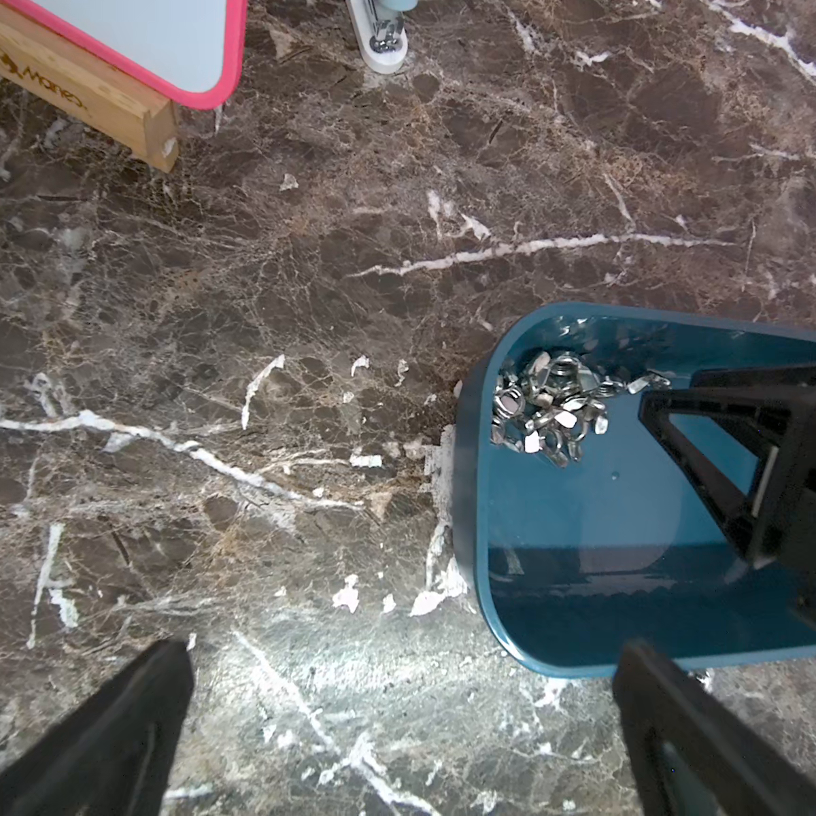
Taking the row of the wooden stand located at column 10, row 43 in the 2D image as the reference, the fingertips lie below it.
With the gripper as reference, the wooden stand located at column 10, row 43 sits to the left.
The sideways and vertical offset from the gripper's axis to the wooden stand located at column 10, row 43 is 14.7 cm left and 12.5 cm up.
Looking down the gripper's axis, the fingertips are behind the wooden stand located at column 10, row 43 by 14.9 cm.
